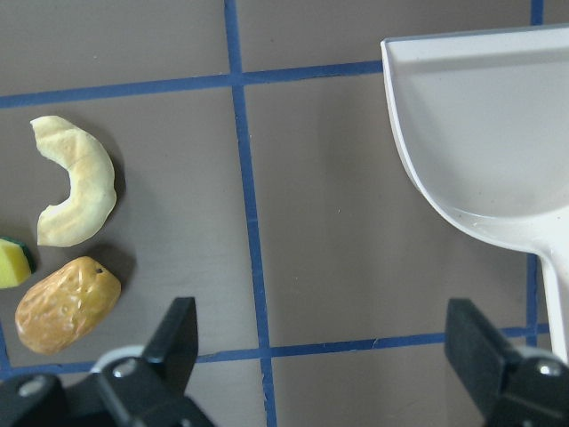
distance camera the spot at (328, 58)
(in cm) Leave out the unit.
33.1
What distance separates the spot at (494, 127) from the camera? (in cm) Leave out the unit.
33.7
what is distance of the spot at (252, 275) to the camera
(in cm) Leave out the unit.
35.5
Is the spot at (391, 28) at less than 14 cm from the camera? Answer yes or no.
no
How far away from the viewer does the spot at (154, 412) sit? (in cm) Leave out the unit.
8.3
What's the range from the camera to the spot at (296, 47)? (in cm) Leave out the unit.
33.0
